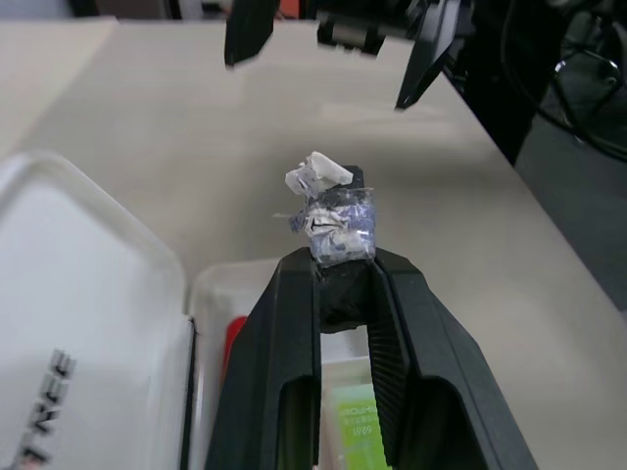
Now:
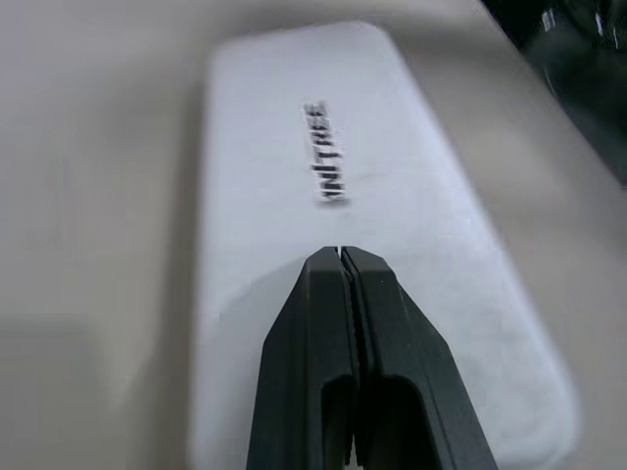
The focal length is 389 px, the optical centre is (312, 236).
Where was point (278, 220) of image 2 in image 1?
out of view
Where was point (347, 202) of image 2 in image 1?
out of view
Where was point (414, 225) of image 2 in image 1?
out of view
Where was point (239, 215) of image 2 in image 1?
out of view
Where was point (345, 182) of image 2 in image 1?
out of view
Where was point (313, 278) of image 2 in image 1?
on the gripper
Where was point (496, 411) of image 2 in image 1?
out of view
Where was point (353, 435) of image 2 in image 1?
on the gripper
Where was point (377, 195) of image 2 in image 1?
out of view
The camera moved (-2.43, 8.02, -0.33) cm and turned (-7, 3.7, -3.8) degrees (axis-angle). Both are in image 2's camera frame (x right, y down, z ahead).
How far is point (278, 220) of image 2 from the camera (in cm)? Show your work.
Same point in image 1: out of view, so can't triangulate
Depth by eye ≈ 10.8 cm
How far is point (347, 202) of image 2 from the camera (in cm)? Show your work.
Same point in image 1: out of view, so can't triangulate
Depth by eye ≈ 11.1 cm
